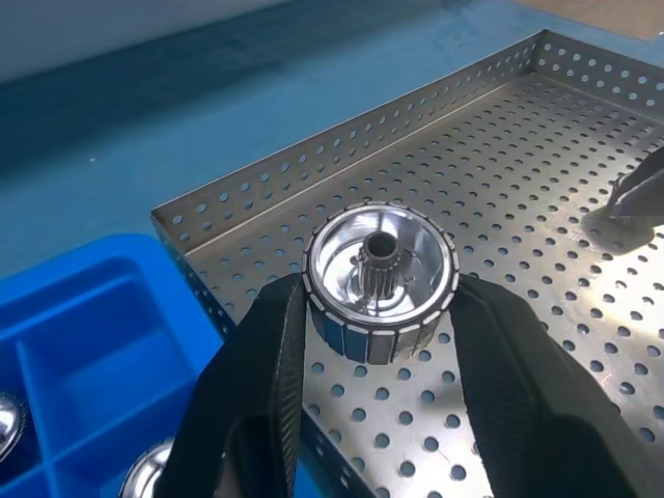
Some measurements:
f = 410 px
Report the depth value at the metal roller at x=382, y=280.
Roughly 9.5 centimetres from the viewpoint.
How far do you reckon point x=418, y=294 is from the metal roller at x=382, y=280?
Straight line: 1.0 centimetres.
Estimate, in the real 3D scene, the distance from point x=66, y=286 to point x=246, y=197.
Estimated: 11.8 centimetres.
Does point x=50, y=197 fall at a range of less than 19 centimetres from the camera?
No
